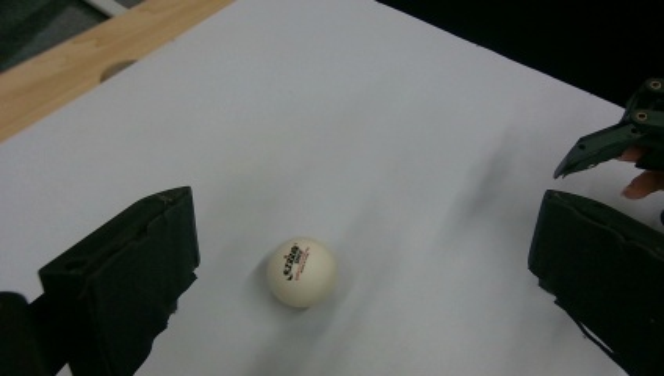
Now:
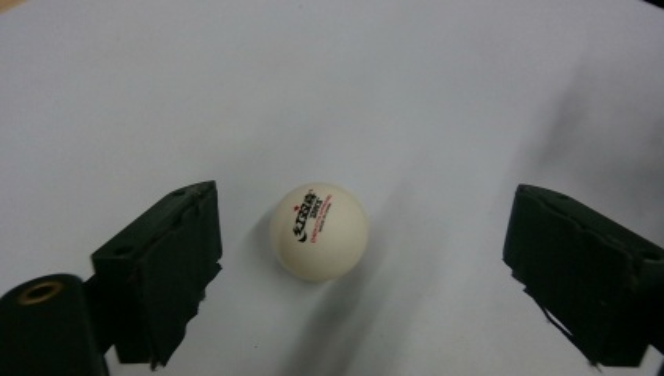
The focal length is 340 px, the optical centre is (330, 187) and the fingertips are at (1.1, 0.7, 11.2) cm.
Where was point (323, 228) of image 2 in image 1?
[303, 270]
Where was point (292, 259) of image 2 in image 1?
[282, 292]
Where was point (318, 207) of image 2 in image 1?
[300, 256]
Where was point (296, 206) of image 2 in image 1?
[285, 255]
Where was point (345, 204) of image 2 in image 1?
[319, 252]
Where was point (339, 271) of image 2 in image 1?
[314, 301]
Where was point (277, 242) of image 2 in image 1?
[273, 279]
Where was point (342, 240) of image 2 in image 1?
[316, 278]
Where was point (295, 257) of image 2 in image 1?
[284, 291]
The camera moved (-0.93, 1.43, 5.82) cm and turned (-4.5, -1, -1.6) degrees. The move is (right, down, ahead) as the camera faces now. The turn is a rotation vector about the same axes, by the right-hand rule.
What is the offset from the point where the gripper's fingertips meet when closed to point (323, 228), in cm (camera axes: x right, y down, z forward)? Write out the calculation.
Same point in image 1: (303, 270)
Lens distortion: small
Without the rotation = (303, 270) rotated by (4.5, 1, 1.6) degrees = (307, 241)
Shift in x = 307 − 323 = -16 px
Pixels from centre = 307 − 330 = -23 px
Depth = (focal length × move right − pixels from centre × move ahead) / shift = (340 × (-0.93) − (-23) × 5.82) / (-16) = (-316.2 − (-133.86)) / (-16) = -182.34 / (-16) = 11.4 cm
Right of the camera = (x − centre x) × depth / focal length = (323 − 330) × 11.4 / 340 = -0.2 cm
Down from the camera = (y − centre y) × depth / focal length = (228 − 187) × 11.4 / 340 = 1.4 cm
Offset = (right, down, depth) − fingertips = (-0.2, 1.4, 11.4) − (1.1, 0.7, 11.2) = (-1.3, 0.7, 0.2) cm
Would the fingertips close on that exact spot? yes
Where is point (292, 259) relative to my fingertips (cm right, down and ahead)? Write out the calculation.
Same point in image 1: (282, 292)
Lens distortion: small
Without the rotation = (282, 292) rotated by (4.5, 1, 1.6) degrees = (286, 262)
Shift in x = 286 − 292 = -6 px, too small to triangulate
Depth by eye ≈ 12.4 cm
Right of the camera = (x − centre x) × depth / focal length = (292 − 330) × 12.4 / 340 = -1.4 cm
Down from the camera = (y − centre y) × depth / focal length = (259 − 187) × 12.4 / 340 = 2.6 cm
Offset = (right, down, depth) − fingertips = (-1.4, 2.6, 12.4) − (1.1, 0.7, 11.2) = (-2.5, 1.9, 1.2) cm
Would the fingertips close on that exact spot? no
